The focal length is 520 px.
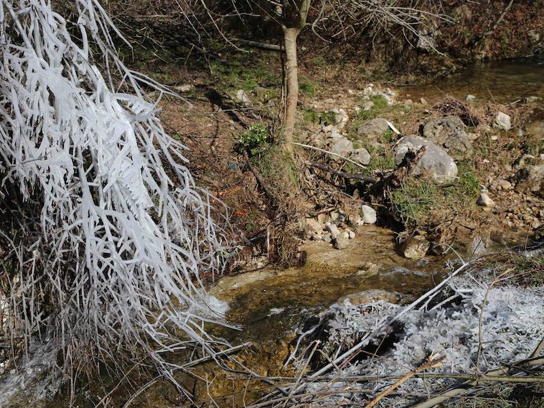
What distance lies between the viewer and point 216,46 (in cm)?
929

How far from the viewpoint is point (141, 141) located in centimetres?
350

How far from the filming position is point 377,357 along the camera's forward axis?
3582 mm

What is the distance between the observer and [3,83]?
10.3ft

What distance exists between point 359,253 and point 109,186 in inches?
124

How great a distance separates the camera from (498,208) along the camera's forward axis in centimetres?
587

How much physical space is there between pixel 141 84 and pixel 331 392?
18.4 ft

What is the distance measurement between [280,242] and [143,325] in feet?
7.09

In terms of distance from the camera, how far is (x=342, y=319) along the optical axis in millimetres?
3968

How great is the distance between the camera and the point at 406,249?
5.38 meters

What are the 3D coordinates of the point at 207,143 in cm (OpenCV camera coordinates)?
(-79, -74, 647)

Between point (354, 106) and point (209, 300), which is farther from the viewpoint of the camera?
point (354, 106)

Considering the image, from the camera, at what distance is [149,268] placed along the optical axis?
3.82 metres

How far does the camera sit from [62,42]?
3294 mm

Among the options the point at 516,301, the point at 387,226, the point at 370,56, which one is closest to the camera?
the point at 516,301

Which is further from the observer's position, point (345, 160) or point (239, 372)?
point (345, 160)

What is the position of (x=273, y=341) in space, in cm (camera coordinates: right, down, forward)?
(1, 113, 429)

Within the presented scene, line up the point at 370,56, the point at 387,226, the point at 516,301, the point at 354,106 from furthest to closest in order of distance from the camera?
the point at 370,56
the point at 354,106
the point at 387,226
the point at 516,301

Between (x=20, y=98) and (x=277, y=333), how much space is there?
2.61 m

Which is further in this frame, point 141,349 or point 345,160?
point 345,160

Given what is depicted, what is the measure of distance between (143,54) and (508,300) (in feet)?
22.6

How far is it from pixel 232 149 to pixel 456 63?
17.7 ft

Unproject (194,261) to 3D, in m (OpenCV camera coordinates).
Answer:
(-0.53, 0.40, 3.61)
